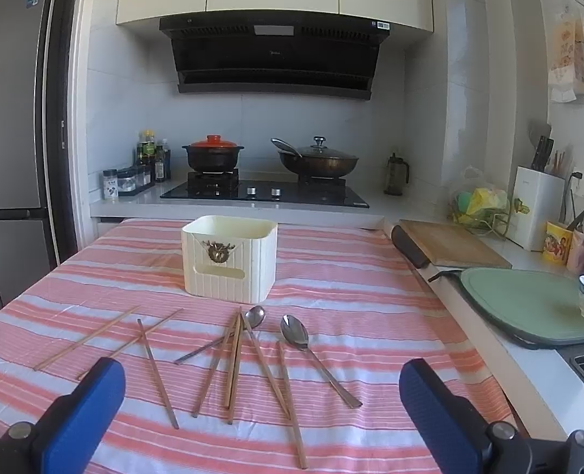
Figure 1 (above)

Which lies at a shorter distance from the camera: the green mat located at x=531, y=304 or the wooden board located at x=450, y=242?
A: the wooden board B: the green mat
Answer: B
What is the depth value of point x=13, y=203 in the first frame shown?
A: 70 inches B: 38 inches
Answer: B
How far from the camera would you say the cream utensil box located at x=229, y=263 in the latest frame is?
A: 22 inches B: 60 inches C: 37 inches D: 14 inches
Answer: A
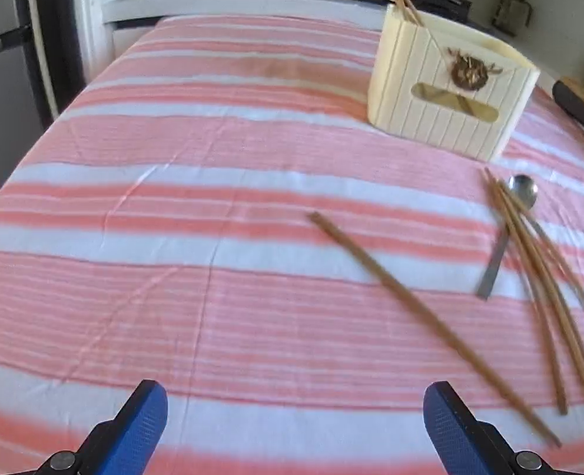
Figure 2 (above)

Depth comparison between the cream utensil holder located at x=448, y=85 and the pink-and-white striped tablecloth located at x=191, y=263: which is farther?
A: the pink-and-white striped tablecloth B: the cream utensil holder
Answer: B
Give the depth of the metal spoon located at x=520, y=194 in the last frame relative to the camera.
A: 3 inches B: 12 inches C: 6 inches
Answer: B
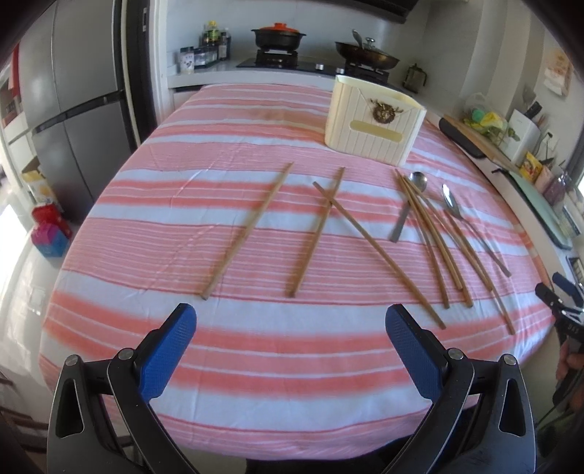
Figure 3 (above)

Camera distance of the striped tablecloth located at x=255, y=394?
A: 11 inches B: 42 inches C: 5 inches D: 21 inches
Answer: C
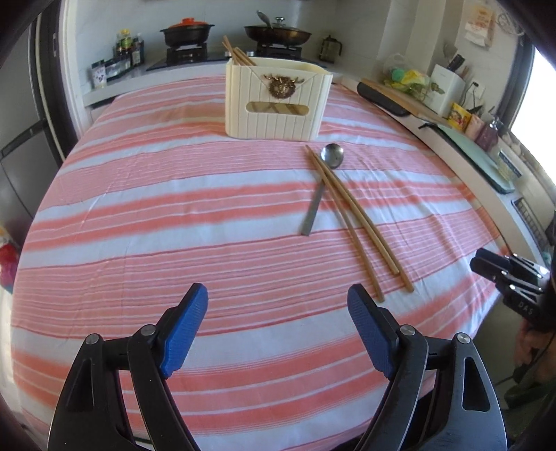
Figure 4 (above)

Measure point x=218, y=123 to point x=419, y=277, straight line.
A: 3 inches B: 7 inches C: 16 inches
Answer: C
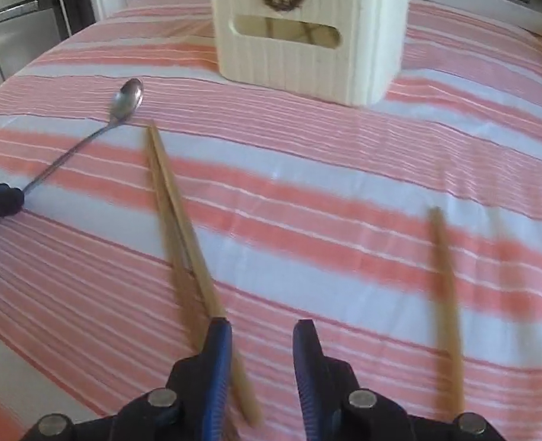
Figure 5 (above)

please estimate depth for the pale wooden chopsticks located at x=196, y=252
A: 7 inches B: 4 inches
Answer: A
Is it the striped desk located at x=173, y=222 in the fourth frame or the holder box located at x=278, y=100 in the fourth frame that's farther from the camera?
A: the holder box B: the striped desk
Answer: A
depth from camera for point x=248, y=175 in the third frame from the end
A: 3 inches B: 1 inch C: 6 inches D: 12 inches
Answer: D
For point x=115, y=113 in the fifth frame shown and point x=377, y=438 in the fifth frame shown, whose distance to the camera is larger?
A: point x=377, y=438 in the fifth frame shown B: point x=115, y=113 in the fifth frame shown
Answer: B
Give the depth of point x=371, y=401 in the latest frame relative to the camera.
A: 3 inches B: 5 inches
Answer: A
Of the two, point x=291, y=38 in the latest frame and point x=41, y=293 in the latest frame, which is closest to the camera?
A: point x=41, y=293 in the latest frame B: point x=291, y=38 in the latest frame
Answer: A
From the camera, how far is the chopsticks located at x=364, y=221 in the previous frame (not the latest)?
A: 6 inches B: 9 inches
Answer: B
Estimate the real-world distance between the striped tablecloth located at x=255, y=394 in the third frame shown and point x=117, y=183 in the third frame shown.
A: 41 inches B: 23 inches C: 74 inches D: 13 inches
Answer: D
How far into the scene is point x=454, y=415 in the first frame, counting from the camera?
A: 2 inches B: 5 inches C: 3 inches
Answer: C
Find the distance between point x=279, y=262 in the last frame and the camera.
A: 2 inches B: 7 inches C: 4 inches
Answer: B
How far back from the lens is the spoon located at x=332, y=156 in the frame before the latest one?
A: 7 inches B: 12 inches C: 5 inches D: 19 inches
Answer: B
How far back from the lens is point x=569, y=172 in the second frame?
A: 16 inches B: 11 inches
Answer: A
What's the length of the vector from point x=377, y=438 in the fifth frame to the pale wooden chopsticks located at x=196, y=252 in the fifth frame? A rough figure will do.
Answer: 6 inches
